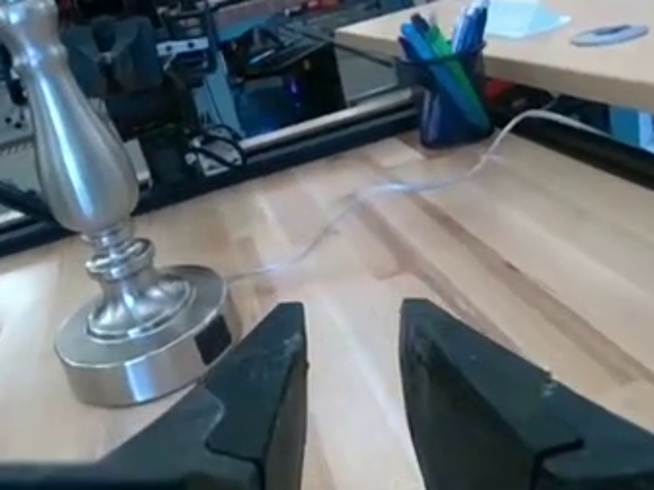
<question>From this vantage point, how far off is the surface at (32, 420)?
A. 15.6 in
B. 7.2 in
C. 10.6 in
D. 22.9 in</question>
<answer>A</answer>
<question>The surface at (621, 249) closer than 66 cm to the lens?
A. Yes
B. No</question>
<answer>A</answer>
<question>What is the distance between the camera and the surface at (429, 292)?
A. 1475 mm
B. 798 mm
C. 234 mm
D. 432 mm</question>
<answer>D</answer>
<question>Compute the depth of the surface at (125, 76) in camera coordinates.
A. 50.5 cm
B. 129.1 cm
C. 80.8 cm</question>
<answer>A</answer>
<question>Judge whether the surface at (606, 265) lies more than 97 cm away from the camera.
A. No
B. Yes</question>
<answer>A</answer>
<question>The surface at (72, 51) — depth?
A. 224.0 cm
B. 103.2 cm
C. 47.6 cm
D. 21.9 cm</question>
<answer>C</answer>
